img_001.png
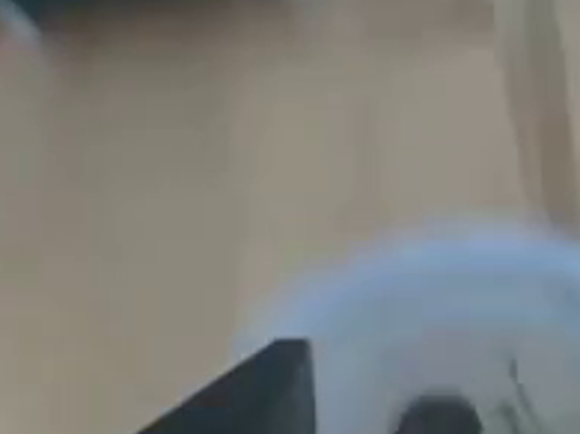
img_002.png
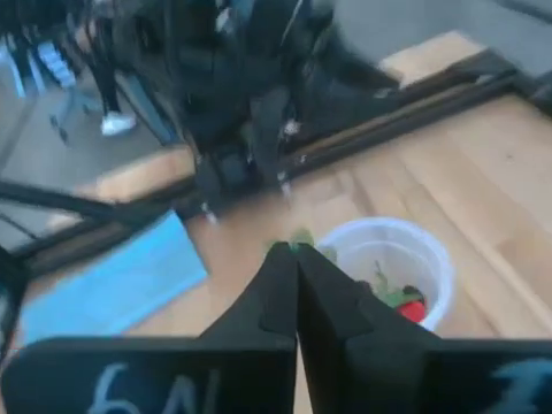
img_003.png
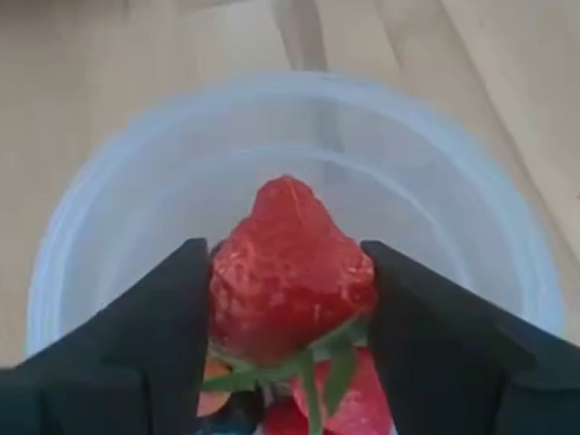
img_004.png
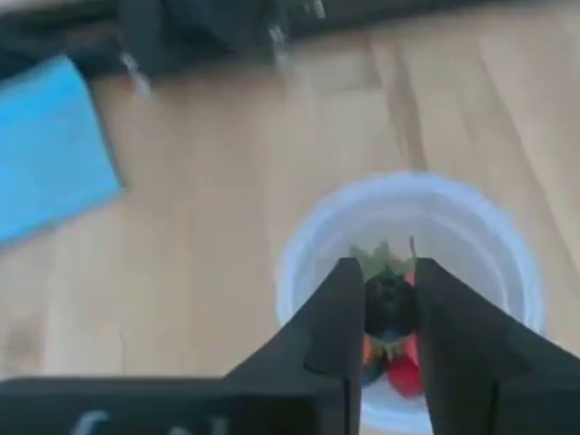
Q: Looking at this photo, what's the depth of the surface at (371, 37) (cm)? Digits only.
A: 36.5
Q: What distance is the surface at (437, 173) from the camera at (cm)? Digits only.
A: 30.5
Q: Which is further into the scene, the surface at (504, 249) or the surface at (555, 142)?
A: surface at (555, 142)
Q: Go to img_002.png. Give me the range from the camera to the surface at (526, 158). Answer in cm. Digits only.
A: 41.2
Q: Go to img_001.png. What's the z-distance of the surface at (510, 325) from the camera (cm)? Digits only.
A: 22.3
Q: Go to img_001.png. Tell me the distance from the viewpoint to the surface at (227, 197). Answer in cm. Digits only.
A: 33.2
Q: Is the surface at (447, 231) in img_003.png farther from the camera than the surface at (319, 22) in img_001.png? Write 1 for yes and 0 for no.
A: 0
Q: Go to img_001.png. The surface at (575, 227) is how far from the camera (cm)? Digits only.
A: 29.4
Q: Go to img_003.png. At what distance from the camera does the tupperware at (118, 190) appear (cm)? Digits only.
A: 13.1
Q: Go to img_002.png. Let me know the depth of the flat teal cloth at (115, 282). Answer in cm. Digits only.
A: 47.5
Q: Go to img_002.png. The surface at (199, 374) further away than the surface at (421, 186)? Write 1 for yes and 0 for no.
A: 0
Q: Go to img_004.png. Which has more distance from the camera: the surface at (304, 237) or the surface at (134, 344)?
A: surface at (134, 344)
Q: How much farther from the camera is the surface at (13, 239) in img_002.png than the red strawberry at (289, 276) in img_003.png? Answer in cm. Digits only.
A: 46.1
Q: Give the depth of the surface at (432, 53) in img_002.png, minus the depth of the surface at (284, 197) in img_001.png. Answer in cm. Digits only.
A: 27.3
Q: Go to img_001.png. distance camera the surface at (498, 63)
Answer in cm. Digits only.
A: 33.0
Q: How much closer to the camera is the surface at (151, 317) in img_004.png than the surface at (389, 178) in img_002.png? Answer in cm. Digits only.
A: 15.8
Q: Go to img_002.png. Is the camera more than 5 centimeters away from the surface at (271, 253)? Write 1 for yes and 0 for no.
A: 1
